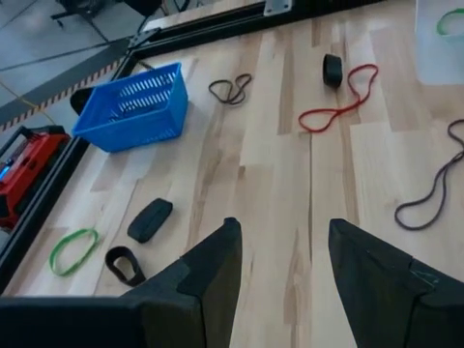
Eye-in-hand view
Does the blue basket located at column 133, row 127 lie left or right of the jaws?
Left
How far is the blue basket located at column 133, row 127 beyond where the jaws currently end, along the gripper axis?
0.322 m
